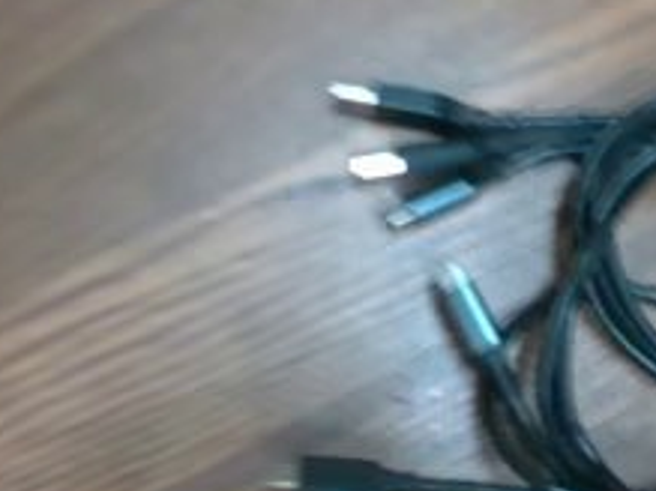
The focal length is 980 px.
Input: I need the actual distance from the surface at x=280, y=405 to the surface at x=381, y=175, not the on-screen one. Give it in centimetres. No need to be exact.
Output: Around 8 centimetres.
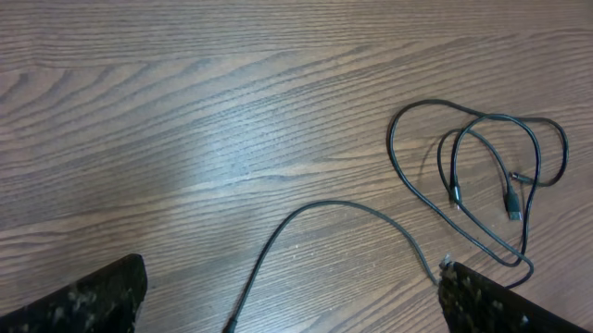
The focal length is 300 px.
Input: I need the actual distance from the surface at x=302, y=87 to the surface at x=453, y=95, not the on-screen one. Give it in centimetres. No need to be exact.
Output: Around 21 centimetres.
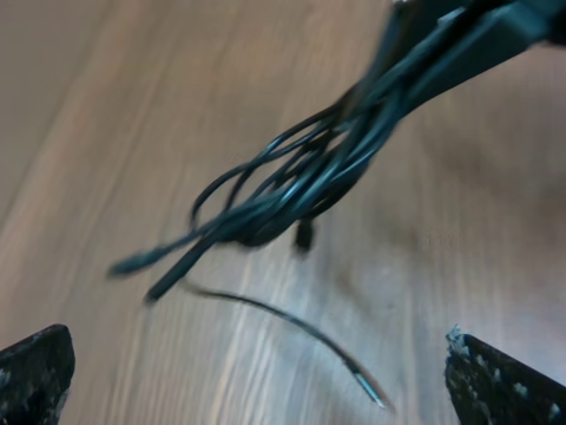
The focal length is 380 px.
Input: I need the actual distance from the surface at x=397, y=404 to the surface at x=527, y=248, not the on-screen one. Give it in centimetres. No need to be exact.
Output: Around 18 centimetres.
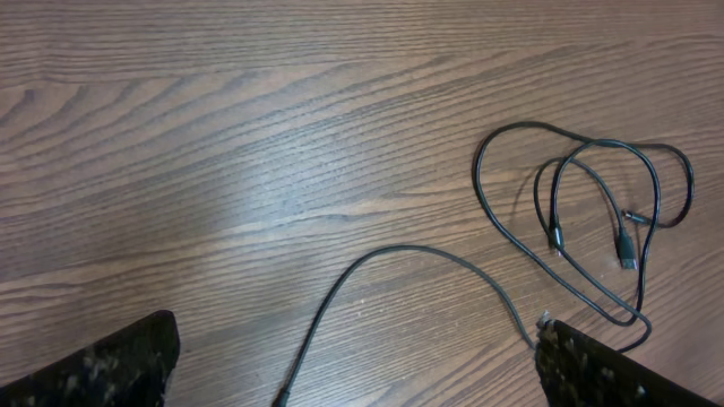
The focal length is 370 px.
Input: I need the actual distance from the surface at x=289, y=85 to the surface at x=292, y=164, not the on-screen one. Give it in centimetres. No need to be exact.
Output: Around 7 centimetres.
